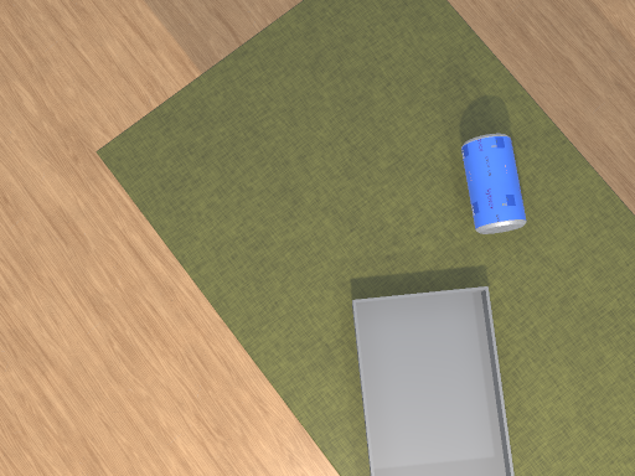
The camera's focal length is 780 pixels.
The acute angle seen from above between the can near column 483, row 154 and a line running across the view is 82°.
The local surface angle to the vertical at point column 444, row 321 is 90°.
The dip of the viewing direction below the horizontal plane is 80°.
